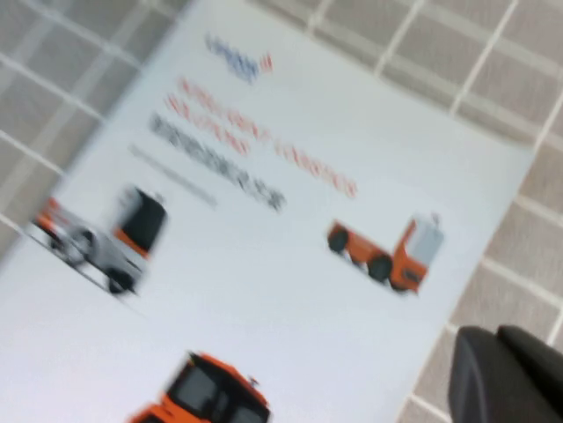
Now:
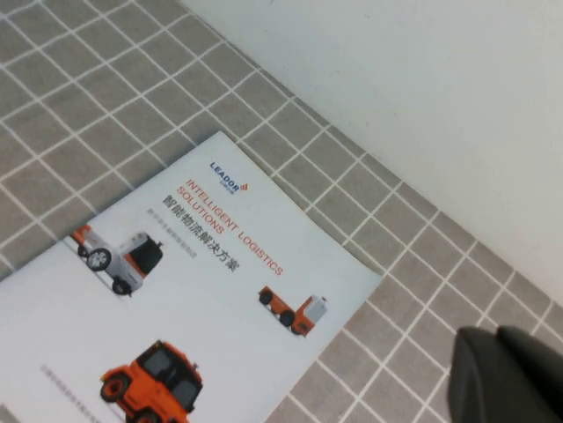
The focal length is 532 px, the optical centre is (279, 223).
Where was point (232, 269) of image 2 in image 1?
[276, 207]
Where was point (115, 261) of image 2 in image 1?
[101, 243]
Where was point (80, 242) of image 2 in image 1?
[47, 229]
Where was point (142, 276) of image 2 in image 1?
[144, 255]
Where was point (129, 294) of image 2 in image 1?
[131, 289]
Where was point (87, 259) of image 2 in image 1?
[62, 252]
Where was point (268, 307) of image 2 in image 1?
[345, 254]
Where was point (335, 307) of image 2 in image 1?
[459, 228]
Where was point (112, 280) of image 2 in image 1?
[102, 274]
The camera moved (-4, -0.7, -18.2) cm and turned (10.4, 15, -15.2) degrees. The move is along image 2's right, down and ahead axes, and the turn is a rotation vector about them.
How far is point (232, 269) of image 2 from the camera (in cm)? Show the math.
Same point in image 1: (276, 207)
Lens distortion: small
Without the rotation = (276, 207) rotated by (-10.4, -15, 15.2) degrees = (125, 285)
Disparity in x = 125 - 232 = -107 px
Pixels from centre = 125 - 279 = -154 px
Depth = (focal length * move right - pixels from centre * move ahead) / disparity = (532 * (-4) - (-154) * (-18.2)) / (-107) = (-2128 - 2802.8) / (-107) = -4930.8 / (-107) = 46.1 cm
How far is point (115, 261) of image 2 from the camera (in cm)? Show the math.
Same point in image 1: (101, 243)
Lens distortion: small
Without the rotation = (101, 243) rotated by (-10.4, -15, 15.2) degrees = (-89, 275)
Disparity in x = -89 - 115 = -204 px
Pixels from centre = -89 - 279 = -368 px
Depth = (focal length * move right - pixels from centre * move ahead) / disparity = (532 * (-4) - (-368) * (-18.2)) / (-204) = (-2128 - 6697.6) / (-204) = -8825.6 / (-204) = 43.3 cm
